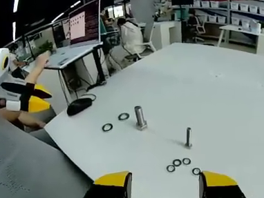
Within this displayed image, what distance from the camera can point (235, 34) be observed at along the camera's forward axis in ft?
10.946

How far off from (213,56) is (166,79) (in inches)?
16.11

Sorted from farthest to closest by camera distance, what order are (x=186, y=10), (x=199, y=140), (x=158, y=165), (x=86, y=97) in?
(x=186, y=10) > (x=86, y=97) > (x=199, y=140) > (x=158, y=165)

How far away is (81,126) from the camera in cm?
46.2

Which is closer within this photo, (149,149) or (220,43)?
(149,149)

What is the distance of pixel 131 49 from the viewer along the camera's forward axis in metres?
3.065

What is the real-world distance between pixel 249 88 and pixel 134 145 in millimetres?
485

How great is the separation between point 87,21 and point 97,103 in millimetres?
553

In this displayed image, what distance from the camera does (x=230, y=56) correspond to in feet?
2.431

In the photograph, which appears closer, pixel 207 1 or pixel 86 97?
pixel 86 97

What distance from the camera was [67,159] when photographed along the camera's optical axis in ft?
1.178

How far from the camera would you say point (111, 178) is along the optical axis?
0.092 meters

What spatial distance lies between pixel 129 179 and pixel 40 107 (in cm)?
24.2

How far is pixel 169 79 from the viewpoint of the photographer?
60.2 cm

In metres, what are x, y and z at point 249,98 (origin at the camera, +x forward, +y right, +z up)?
(0.385, 0.404, 0.011)

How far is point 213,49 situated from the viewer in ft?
2.912

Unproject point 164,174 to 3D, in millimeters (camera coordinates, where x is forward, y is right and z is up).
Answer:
(262, 61, -154)

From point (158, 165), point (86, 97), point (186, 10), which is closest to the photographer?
point (158, 165)

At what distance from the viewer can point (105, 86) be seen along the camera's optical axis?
0.679 meters

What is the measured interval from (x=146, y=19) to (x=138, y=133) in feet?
16.782

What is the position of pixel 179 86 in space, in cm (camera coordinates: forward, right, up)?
(53.6, 18.0, 4.9)

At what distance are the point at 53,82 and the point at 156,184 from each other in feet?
6.452
